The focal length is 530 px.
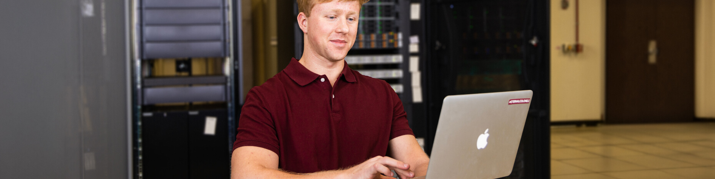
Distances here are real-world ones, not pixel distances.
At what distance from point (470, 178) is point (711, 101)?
7.36 m

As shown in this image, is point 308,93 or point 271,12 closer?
point 308,93

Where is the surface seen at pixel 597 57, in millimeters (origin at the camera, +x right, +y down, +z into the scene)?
(2939, -389, 6577)

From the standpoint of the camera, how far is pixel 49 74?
1576 mm

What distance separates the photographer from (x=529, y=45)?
2.84m

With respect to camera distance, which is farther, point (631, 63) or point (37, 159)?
point (631, 63)

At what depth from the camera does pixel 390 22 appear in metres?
3.02

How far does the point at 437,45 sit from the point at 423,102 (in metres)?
0.36

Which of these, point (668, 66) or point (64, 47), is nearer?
point (64, 47)

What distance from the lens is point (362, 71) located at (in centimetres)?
305

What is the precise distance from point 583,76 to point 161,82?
535cm

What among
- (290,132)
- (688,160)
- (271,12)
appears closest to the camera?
(290,132)

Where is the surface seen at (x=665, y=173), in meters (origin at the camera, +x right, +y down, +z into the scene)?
(2.17, 0.59, 3.79)

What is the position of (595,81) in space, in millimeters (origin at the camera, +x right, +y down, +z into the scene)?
(2951, -98, 6646)

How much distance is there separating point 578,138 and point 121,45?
4.70 m

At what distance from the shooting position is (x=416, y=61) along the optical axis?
9.98ft

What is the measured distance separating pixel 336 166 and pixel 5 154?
827 mm

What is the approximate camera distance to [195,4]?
292 cm

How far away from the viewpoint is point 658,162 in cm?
420

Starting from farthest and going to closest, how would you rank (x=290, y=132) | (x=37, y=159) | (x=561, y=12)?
(x=561, y=12) > (x=37, y=159) > (x=290, y=132)

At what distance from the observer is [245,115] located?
120 centimetres

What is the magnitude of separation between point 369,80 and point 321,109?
19 centimetres

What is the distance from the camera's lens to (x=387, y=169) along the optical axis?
98 centimetres
